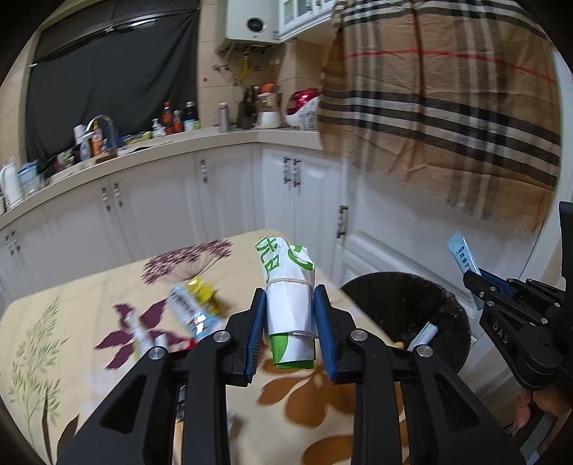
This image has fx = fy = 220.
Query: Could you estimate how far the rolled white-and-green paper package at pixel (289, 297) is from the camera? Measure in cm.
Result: Estimated at 11.1 cm.
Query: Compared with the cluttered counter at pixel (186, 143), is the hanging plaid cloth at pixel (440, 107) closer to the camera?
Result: Yes.
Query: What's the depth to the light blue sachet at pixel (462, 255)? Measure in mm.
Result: Roughly 177 mm.
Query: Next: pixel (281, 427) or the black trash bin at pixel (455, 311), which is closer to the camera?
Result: It looks like pixel (281, 427) is nearer.
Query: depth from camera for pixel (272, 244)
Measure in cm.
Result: It's 14.1 cm away.
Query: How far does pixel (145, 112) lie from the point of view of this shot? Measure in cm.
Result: It's 107.6 cm away.
